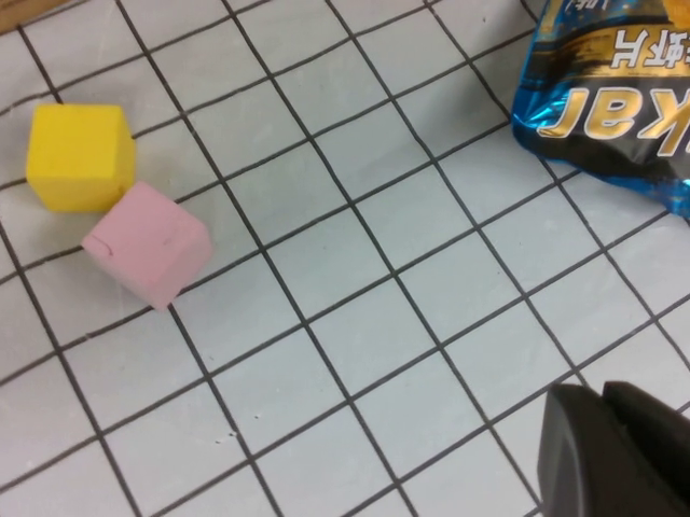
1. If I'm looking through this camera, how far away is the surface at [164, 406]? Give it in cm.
It's roughly 27.7 cm from the lens.
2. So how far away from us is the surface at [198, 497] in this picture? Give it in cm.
Maybe 26.7 cm.
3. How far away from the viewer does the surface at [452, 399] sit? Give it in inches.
Roughly 11.4 in from the viewpoint.
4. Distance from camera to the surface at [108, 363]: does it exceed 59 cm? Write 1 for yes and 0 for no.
0
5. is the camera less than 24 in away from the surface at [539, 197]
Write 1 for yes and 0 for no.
1
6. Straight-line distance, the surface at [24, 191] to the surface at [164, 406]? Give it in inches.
That's roughly 4.6 in.
